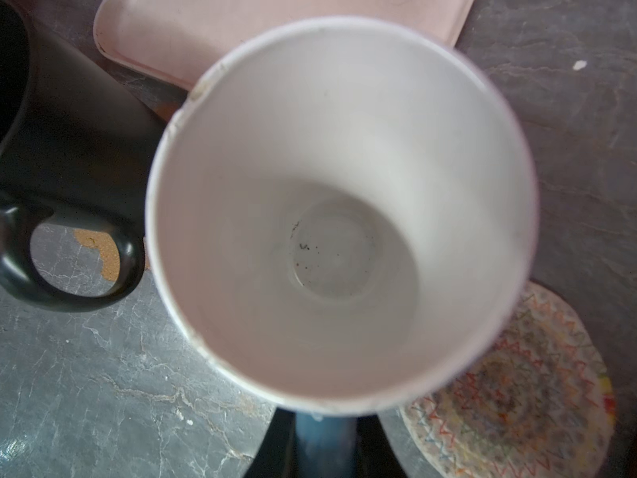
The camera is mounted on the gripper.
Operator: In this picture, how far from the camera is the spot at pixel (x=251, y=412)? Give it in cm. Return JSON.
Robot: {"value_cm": 16.9}
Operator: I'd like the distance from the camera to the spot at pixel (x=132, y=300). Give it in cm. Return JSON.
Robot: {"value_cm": 19.2}
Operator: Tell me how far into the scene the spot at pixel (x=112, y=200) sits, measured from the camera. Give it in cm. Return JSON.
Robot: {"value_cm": 13.5}
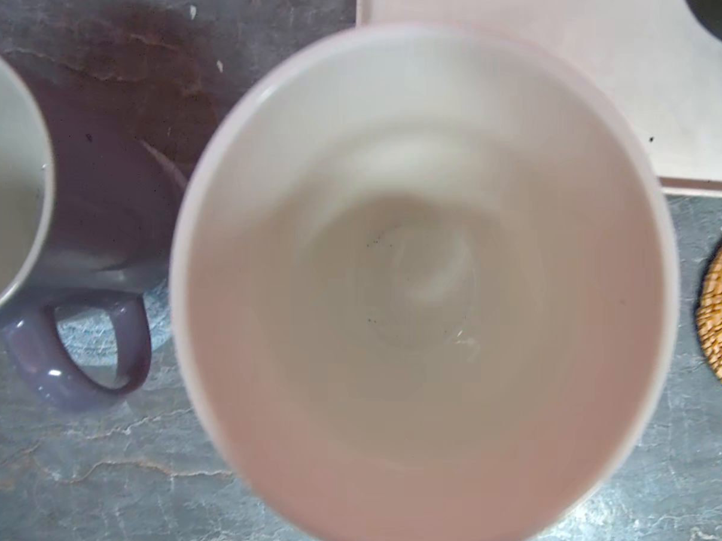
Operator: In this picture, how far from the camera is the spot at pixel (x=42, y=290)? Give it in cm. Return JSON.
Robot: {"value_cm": 13.9}
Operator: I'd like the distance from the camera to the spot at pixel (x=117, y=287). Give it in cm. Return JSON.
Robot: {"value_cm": 17.9}
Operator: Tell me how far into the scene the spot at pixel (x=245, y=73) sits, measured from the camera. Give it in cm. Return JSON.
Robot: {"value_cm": 22.3}
